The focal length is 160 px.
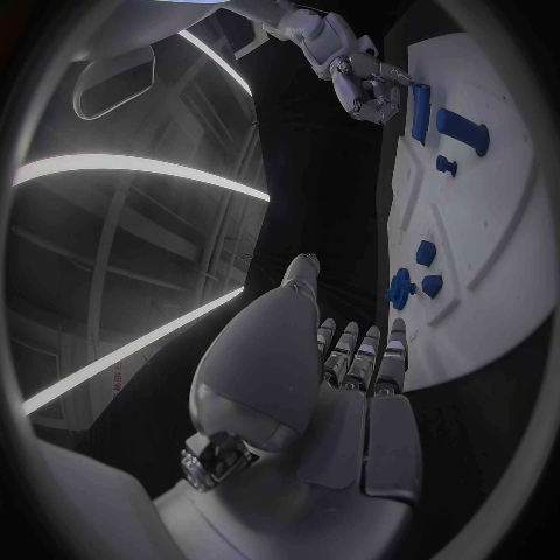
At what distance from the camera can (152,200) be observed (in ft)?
5.39

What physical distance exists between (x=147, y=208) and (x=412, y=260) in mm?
2612

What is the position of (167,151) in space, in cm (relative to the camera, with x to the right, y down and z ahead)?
(-176.8, -158.7, 175.5)

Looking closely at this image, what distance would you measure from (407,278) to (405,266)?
0.04 m

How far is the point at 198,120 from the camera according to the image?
1.98 metres

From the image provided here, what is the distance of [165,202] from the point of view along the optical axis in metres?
1.82

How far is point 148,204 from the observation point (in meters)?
1.63

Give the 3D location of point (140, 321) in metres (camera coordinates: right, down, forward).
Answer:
(-2.162, 0.508, 1.818)

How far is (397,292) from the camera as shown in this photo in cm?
21.5

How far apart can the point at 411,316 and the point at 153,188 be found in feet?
8.69

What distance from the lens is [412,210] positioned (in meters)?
0.20

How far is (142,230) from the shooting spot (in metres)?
1.54

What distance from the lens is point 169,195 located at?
1849mm

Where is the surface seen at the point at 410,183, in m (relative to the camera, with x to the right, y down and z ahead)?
(0.206, -0.125, 0.190)

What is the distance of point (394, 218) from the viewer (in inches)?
12.15
